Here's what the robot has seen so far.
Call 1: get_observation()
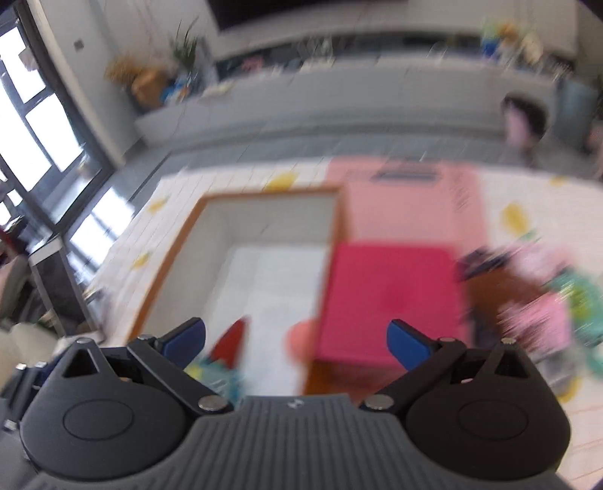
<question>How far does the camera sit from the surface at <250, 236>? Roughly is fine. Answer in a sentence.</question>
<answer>The surface at <250, 236> is at a depth of 45 centimetres.</answer>
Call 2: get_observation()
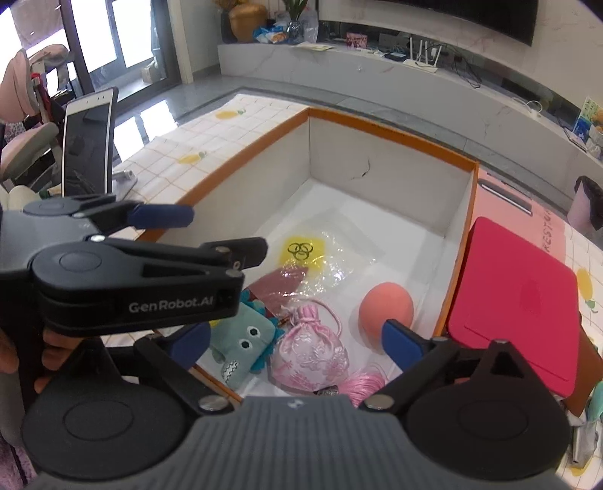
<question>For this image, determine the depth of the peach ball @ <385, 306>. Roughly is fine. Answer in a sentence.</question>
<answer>The camera's distance to the peach ball @ <385, 306> comes out to 23 centimetres.</answer>
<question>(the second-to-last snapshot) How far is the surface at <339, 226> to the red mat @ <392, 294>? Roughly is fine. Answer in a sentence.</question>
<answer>Measured point to point, the surface at <339, 226> and the red mat @ <392, 294> are 10 centimetres apart.</answer>
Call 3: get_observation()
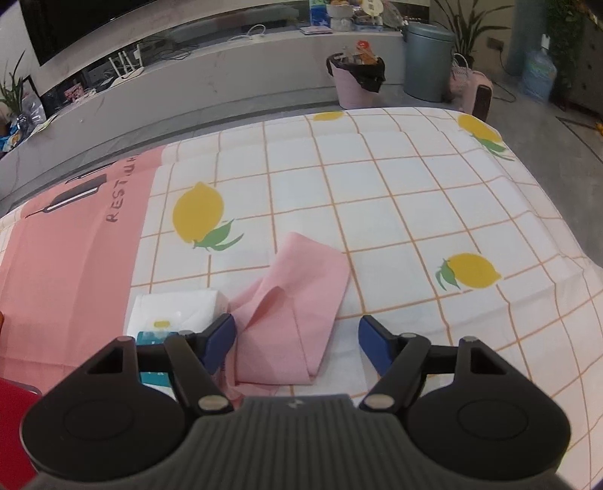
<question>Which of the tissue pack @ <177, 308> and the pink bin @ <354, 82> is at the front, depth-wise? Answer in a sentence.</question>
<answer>In the depth comparison of the tissue pack @ <177, 308> and the pink bin @ <354, 82>, the closer one is the tissue pack.</answer>
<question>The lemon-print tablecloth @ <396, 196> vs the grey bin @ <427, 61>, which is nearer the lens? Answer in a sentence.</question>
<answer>Of the lemon-print tablecloth @ <396, 196> and the grey bin @ <427, 61>, nearest the camera position is the lemon-print tablecloth.</answer>
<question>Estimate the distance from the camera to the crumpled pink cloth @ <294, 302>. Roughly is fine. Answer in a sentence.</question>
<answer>The crumpled pink cloth @ <294, 302> has a depth from the camera of 16 centimetres.</answer>
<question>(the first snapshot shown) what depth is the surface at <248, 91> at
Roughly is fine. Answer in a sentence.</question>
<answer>The surface at <248, 91> lies at roughly 157 centimetres from the camera.</answer>
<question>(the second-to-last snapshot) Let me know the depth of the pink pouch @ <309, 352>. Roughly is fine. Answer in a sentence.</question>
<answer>The depth of the pink pouch @ <309, 352> is 22 centimetres.</answer>
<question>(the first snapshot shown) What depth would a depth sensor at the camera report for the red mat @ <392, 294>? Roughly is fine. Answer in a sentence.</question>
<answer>Seen from the camera, the red mat @ <392, 294> lies at a depth of 24 centimetres.</answer>
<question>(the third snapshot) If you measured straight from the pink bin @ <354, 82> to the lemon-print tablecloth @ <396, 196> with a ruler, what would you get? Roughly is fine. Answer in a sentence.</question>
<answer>Taking depth into account, the pink bin @ <354, 82> and the lemon-print tablecloth @ <396, 196> are 98 centimetres apart.</answer>
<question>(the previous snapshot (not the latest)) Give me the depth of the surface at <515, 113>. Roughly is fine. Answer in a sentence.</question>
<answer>The distance from the camera to the surface at <515, 113> is 98 centimetres.</answer>
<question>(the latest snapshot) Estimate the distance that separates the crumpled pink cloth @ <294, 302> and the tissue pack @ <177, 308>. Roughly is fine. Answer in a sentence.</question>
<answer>As the crow flies, the crumpled pink cloth @ <294, 302> to the tissue pack @ <177, 308> is 7 centimetres.</answer>
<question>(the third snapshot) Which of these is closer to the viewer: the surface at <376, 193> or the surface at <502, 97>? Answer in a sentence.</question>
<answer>Of the surface at <376, 193> and the surface at <502, 97>, the lower depth value goes to the surface at <376, 193>.</answer>
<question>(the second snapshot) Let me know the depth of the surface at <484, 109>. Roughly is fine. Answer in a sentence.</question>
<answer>The range from the camera to the surface at <484, 109> is 110 centimetres.</answer>
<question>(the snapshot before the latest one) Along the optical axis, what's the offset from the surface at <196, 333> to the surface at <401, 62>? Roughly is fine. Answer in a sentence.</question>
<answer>Relative to the surface at <196, 333>, the surface at <401, 62> is further back by 113 centimetres.</answer>
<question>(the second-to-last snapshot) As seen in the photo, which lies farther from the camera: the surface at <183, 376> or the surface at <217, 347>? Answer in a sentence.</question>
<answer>Between the surface at <183, 376> and the surface at <217, 347>, the more distant from the lens is the surface at <217, 347>.</answer>
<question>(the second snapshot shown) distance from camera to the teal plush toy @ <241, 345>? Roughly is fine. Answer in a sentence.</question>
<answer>The estimated depth of the teal plush toy @ <241, 345> from the camera is 22 centimetres.</answer>
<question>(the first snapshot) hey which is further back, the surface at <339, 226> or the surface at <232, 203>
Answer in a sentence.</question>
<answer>Comparing the surface at <339, 226> with the surface at <232, 203>, the object at greater depth is the surface at <232, 203>.</answer>
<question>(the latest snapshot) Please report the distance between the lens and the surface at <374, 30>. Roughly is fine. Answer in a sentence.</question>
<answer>The surface at <374, 30> appears at a camera distance of 106 centimetres.</answer>
